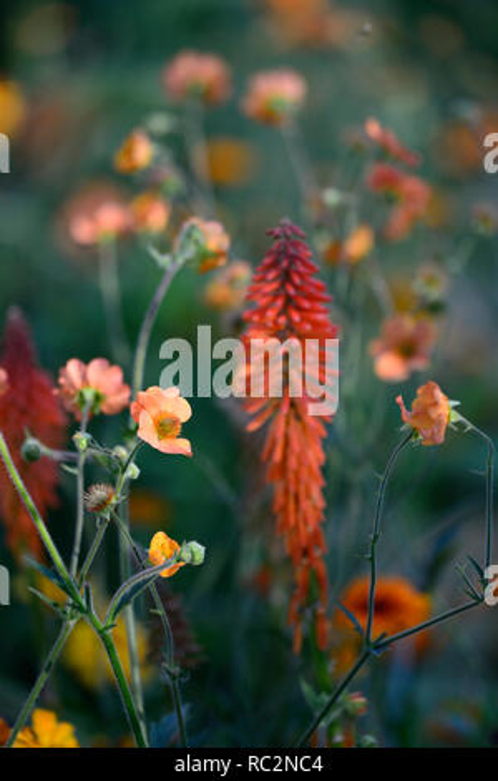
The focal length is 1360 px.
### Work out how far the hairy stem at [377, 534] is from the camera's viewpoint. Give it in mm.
782 millimeters

